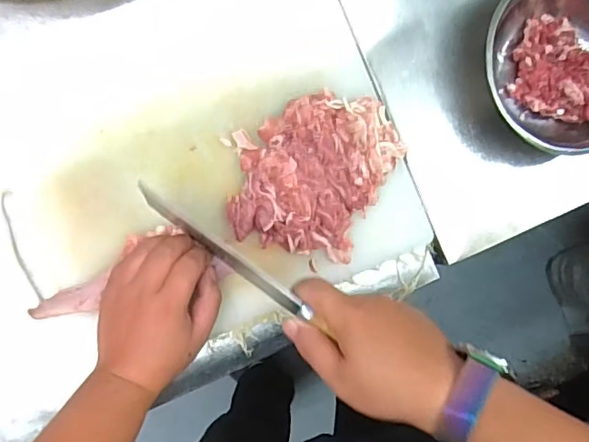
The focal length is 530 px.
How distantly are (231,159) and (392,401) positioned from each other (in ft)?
0.88

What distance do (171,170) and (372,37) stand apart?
0.790ft

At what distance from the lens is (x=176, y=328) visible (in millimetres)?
443

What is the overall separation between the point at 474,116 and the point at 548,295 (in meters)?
1.00

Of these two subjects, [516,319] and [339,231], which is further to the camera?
[516,319]

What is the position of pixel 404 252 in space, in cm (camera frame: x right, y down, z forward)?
(11.1, 3.2, 53.8)

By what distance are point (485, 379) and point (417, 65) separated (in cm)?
32.0

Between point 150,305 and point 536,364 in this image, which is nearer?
point 150,305

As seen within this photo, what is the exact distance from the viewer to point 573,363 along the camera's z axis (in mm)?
1408

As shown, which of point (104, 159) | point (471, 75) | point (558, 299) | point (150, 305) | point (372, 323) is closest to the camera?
point (372, 323)

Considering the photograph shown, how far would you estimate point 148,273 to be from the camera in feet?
1.47

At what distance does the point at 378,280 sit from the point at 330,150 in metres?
0.15

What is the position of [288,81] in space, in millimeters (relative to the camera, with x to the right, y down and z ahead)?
(-6, -137, 521)

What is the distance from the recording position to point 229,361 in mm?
527

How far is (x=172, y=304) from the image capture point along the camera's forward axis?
44.1cm

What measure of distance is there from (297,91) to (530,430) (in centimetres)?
35.0

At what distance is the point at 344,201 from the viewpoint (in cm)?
50.2

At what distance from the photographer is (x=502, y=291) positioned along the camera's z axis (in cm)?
137.8

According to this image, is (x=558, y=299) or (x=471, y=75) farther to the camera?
(x=558, y=299)

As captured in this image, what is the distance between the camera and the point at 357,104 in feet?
1.67

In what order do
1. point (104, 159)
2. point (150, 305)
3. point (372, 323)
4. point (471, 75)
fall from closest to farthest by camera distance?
1. point (372, 323)
2. point (150, 305)
3. point (104, 159)
4. point (471, 75)

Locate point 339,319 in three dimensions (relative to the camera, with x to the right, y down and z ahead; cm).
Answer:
(3.3, 7.2, 38.5)

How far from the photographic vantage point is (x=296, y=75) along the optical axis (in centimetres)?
52.2
